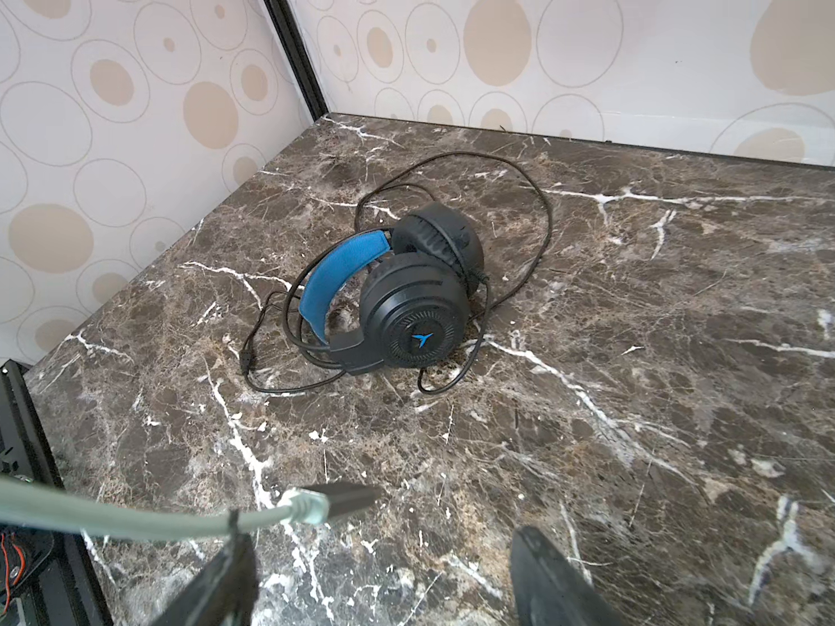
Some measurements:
1. In the direction the fingers point, how far is the black headset at pixel x=422, y=284 ahead of the jaws, in centimetres?
23 cm
2. Checking alignment with the black headset at pixel x=422, y=284: does the arm go left or right?
right
